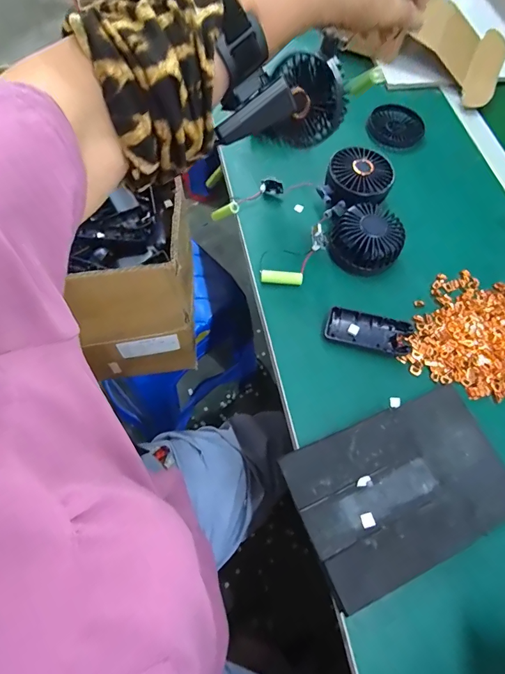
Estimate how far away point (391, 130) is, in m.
0.593
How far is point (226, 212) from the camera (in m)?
0.519
